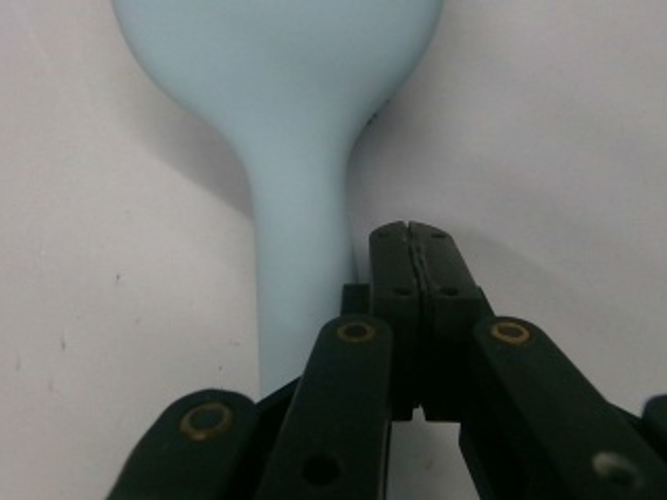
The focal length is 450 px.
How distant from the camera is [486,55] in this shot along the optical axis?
12.3 cm

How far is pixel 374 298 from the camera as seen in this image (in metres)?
0.078

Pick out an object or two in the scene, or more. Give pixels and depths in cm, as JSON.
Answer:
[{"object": "hairbrush handle", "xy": [301, 259], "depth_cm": 9.2}]

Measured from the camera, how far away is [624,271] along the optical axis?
0.386 ft

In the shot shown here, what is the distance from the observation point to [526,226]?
0.396 feet

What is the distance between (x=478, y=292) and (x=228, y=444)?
47 millimetres

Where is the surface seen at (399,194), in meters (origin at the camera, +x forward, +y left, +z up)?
(0.123, -0.018, 0.015)

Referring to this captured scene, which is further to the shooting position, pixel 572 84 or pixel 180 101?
pixel 572 84

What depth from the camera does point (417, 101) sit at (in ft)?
0.408

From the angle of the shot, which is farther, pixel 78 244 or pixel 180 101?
pixel 78 244

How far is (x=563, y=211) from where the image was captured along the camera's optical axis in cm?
12.0

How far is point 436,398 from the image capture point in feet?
0.258

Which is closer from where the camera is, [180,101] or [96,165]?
[180,101]

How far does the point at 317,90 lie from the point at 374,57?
12 mm

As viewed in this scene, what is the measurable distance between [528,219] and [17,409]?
148 millimetres

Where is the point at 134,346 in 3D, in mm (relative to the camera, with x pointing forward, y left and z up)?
(127, 54, -26)

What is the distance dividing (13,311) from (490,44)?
0.494 ft

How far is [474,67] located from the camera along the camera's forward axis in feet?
0.404
